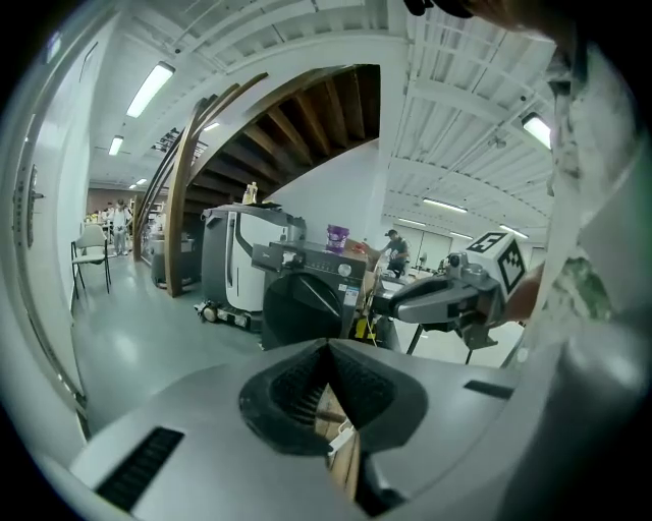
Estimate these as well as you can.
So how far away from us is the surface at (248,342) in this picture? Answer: Roughly 1.11m.
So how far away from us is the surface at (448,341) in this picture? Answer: Roughly 1.67m.
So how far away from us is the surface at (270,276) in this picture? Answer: Roughly 0.92m.
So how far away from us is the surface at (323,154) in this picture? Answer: Roughly 1.99m.
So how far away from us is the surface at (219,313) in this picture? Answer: Roughly 1.21m.
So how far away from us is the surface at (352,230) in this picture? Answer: Roughly 2.17m.
